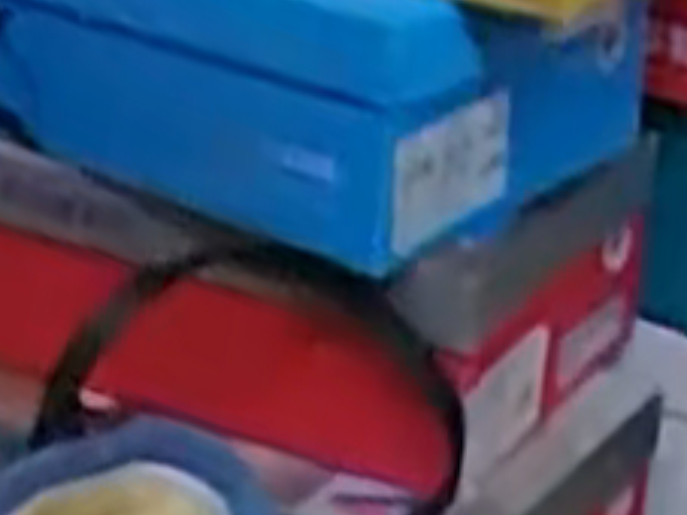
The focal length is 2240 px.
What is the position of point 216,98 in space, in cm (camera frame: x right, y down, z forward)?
(-5.6, -7.0, 99.4)

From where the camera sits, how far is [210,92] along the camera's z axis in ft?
3.260

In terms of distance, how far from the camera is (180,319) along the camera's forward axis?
103.3cm

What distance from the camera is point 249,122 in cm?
98.9

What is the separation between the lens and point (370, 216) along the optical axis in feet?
3.169

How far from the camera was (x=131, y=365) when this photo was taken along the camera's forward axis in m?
1.054

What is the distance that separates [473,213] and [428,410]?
8.9 cm

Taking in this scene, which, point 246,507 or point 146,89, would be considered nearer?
point 246,507

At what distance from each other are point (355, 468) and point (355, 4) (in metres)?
0.216

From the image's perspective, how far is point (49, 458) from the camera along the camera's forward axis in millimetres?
912

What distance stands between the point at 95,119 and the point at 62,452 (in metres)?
0.201

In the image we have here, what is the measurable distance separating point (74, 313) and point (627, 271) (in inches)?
10.68

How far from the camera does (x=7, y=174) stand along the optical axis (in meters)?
1.100

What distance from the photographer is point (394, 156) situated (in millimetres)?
941

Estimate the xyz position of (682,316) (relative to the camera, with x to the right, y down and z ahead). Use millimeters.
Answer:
(173, 30, 1142)

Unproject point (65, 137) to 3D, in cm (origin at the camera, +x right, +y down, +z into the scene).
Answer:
(-13.2, -5.7, 106.7)

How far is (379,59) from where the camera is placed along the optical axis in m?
0.927

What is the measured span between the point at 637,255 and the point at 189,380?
234mm

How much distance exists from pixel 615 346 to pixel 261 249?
220mm
